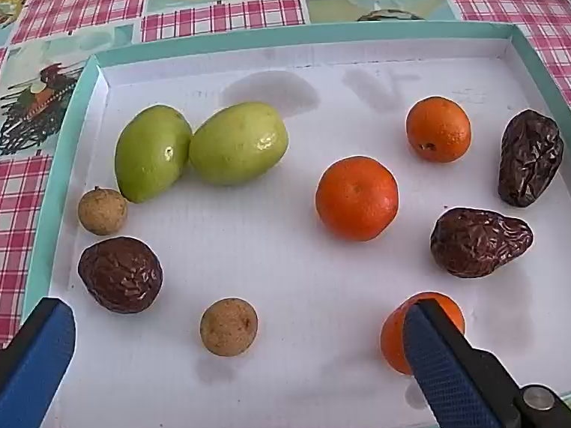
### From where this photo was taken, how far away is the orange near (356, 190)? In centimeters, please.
I'd estimate 20 cm.

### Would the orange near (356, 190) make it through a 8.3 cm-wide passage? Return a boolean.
true

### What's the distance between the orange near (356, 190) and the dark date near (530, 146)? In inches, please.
~4 in

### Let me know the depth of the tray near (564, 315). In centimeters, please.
Somewhere near 18 cm.

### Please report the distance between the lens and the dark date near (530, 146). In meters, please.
It's 0.21 m away.

